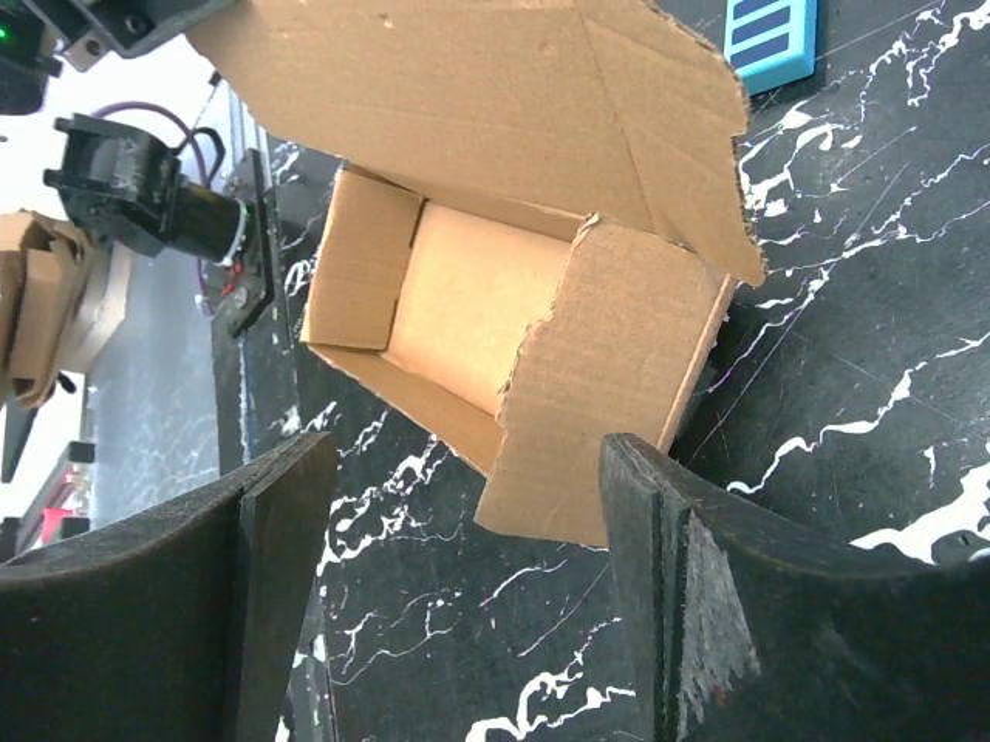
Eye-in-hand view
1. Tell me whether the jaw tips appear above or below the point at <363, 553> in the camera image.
Above
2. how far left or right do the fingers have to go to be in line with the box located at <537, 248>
2.8 cm right
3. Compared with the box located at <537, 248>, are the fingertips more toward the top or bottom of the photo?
Bottom
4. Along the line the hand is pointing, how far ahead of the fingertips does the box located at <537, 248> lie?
13.1 cm
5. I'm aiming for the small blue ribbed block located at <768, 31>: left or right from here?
Right
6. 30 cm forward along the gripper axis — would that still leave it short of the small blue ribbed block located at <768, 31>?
No
